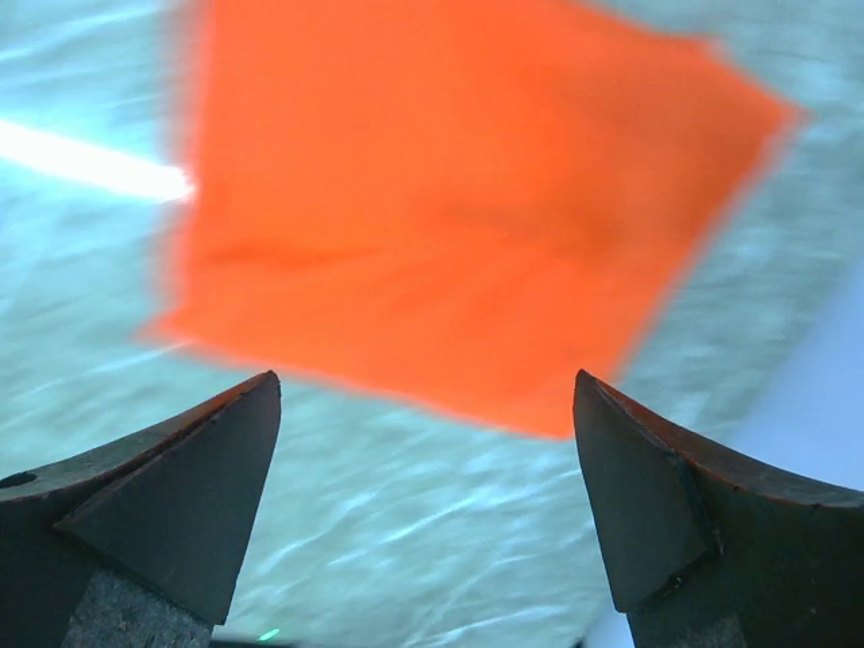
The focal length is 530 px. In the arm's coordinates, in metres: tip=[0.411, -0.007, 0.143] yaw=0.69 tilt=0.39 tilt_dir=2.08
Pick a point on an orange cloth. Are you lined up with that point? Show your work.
Orange cloth: pixel (461, 196)
Where the gripper would land: (414, 235)
Gap right in the picture ≈ 0.022 m
Gap up in the picture ≈ 0.019 m
Picture right, in the arm's axes = (cos(yaw), sin(yaw)) = (cos(0.69), sin(0.69)) = (0.771, 0.637)
Picture up, in the arm's axes = (-sin(yaw), cos(yaw)) = (-0.637, 0.771)
Move = gap right × picture right + gap up × picture up = 0.022 × (0.771, 0.637) + 0.019 × (-0.637, 0.771) = (0.005, 0.029) m
New position = tip + move = (0.411, -0.007) + (0.005, 0.029) = (0.416, 0.022) m
Length of the move = √(0.005² + 0.029²) = 0.029 m
Lined up (within 0.02 m)? 0.029 ≥ 0.02, so no
